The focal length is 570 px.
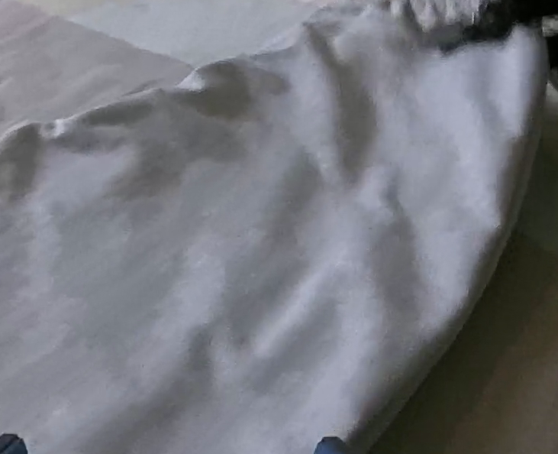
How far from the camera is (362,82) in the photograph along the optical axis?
0.372m

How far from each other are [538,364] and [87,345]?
0.672 ft

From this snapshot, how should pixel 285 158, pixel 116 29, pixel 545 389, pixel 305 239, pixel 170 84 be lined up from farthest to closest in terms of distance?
1. pixel 116 29
2. pixel 170 84
3. pixel 285 158
4. pixel 305 239
5. pixel 545 389

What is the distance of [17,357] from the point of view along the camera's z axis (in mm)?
218

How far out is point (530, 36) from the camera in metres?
0.290

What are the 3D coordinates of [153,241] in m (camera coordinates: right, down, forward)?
(-0.061, 0.007, 0.272)

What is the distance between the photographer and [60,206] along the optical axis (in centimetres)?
28.5

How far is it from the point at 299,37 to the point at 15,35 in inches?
10.72

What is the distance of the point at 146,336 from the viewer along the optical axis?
231 mm

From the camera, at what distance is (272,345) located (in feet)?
0.754

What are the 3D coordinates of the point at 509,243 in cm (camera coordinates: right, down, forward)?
(12.8, 0.5, 29.7)

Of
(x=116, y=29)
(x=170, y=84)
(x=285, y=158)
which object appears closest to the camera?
(x=285, y=158)

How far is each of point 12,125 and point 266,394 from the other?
0.267 metres

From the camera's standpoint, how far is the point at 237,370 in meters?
0.220

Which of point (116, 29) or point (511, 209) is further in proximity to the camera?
point (116, 29)

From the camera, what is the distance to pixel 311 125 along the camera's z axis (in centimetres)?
35.4

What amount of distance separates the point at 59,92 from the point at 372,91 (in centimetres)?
22.1

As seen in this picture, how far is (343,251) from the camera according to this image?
27.2 centimetres

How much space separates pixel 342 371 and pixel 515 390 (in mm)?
84

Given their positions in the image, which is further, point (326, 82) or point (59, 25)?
point (59, 25)

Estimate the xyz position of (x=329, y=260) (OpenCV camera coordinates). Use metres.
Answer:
(0.024, 0.015, 0.268)

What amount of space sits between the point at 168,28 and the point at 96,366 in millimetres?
345

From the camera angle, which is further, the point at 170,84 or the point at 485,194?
the point at 170,84
